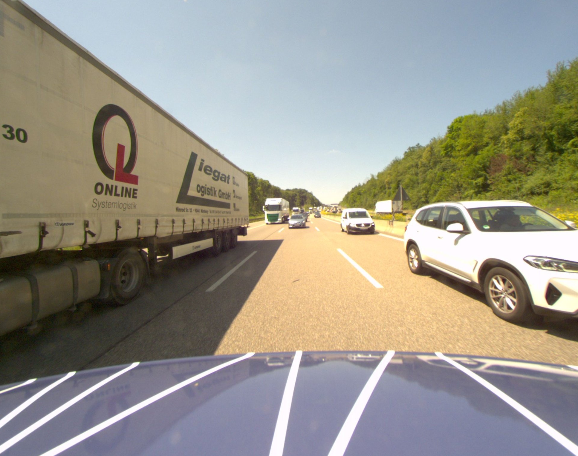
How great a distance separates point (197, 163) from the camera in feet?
26.9

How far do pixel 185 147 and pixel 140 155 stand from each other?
2270mm

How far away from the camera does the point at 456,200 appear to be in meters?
59.4

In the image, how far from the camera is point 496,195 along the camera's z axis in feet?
144

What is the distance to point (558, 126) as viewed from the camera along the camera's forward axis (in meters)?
45.3

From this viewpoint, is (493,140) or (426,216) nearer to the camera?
(426,216)

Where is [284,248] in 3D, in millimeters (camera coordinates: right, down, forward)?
(-197, 968, 12957)

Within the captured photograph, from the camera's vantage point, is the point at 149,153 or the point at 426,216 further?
the point at 426,216

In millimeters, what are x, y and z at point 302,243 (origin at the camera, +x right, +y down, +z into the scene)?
(746, 813, 15071)

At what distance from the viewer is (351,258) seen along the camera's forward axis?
31.9 feet

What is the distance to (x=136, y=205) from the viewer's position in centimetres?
523

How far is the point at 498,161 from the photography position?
47.5m

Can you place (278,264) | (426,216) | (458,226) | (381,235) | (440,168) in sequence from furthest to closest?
1. (440,168)
2. (381,235)
3. (278,264)
4. (458,226)
5. (426,216)

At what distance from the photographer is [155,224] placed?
19.7 ft

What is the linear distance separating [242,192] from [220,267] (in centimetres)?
638

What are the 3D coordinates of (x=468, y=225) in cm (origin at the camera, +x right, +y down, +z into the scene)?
(425, -6, 629)

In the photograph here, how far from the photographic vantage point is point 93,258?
537cm

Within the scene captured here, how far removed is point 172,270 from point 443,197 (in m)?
65.1

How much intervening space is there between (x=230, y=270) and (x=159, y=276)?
1.97m

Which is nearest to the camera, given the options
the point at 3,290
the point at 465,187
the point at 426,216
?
the point at 3,290

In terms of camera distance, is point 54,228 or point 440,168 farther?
point 440,168

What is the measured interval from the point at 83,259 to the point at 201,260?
5.05 m

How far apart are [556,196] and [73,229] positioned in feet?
151
